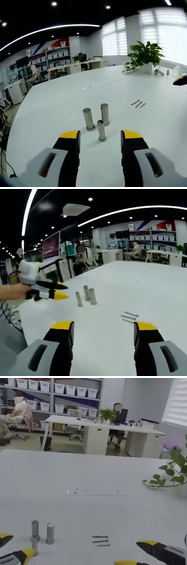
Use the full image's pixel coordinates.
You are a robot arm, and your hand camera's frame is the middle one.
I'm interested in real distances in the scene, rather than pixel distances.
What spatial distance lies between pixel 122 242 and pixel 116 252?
53.7 centimetres

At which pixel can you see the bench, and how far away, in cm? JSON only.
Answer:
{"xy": [164, 297], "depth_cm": 29.5}

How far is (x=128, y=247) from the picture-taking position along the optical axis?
453.7 centimetres

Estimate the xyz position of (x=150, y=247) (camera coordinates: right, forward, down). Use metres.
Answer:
(3.166, 4.118, -2.006)

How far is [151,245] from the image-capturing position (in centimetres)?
400.6

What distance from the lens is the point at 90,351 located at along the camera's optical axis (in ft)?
0.566

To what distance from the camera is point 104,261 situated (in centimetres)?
376.1

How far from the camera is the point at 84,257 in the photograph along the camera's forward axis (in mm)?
2421

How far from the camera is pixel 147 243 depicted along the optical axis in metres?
4.159

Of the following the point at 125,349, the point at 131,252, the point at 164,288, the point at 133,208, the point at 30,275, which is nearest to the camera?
the point at 125,349

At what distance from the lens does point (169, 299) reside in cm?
27.6

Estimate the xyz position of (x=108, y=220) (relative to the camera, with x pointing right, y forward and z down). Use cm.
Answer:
(91.9, 501.6, -421.6)

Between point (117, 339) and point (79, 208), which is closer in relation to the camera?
point (117, 339)

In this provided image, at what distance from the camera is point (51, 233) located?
444.7 centimetres

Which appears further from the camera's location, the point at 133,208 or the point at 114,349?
the point at 133,208

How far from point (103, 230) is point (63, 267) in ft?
17.043

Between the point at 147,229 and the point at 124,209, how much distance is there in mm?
1973

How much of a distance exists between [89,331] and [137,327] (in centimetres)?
18.9
